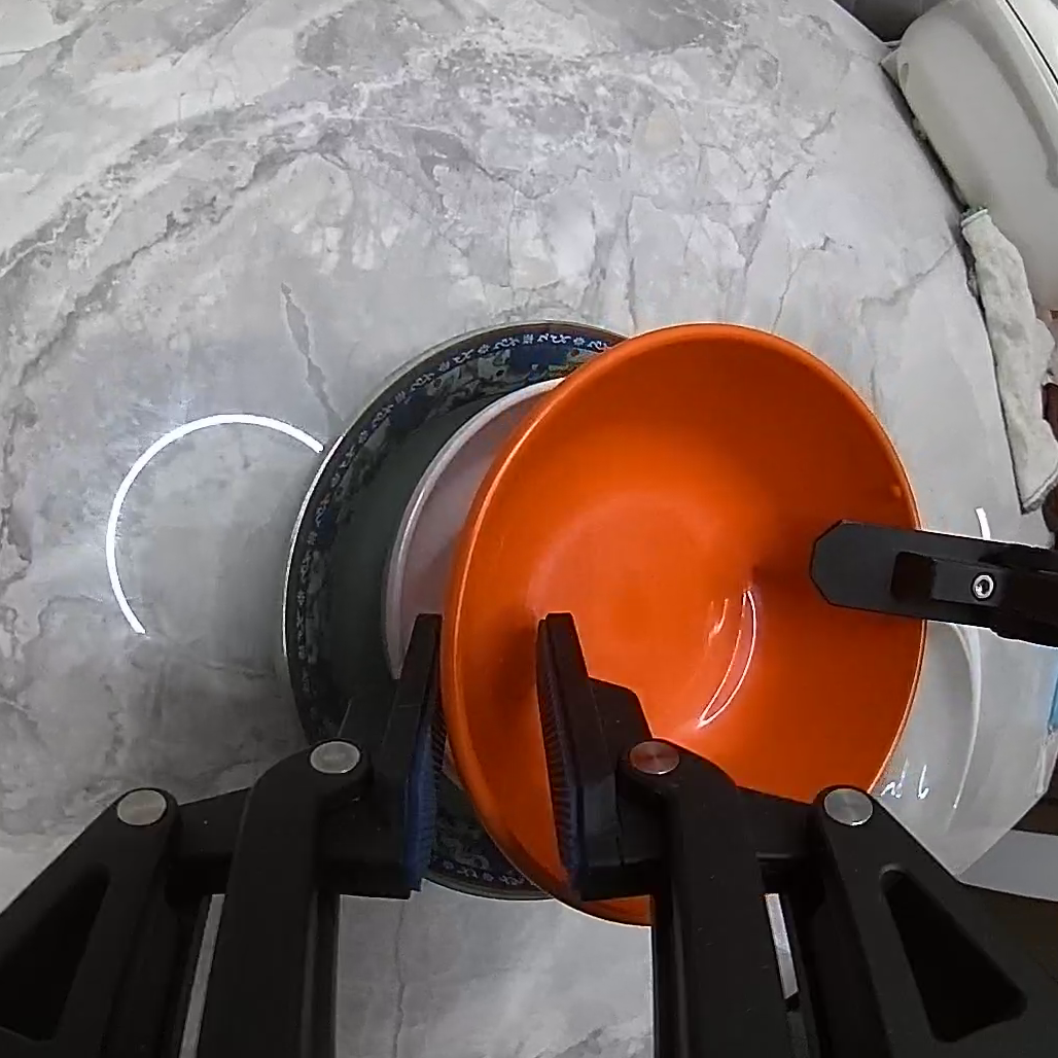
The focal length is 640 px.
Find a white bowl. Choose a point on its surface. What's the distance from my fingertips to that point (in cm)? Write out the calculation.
Where the fingertips would meet: at (491, 644), depth: about 13.1 cm
White bowl: at (423, 545), depth: about 13.4 cm
Forward = object depth - fingertip depth = 13.4 - 13.1 = 0.3 cm
Right of the fingertips: about -1.4 cm
Down from the fingertips: about -2.0 cm
Total distance = sqrt(forward^2 + right^2 + down^2) = sqrt(0.3^2 + (-1.4)^2 + (-2.0)^2) = 2.5 cm
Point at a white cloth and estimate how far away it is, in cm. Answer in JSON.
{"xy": [1018, 337], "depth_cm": 38.7}
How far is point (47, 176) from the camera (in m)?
0.154
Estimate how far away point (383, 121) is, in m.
0.207
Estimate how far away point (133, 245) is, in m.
0.165
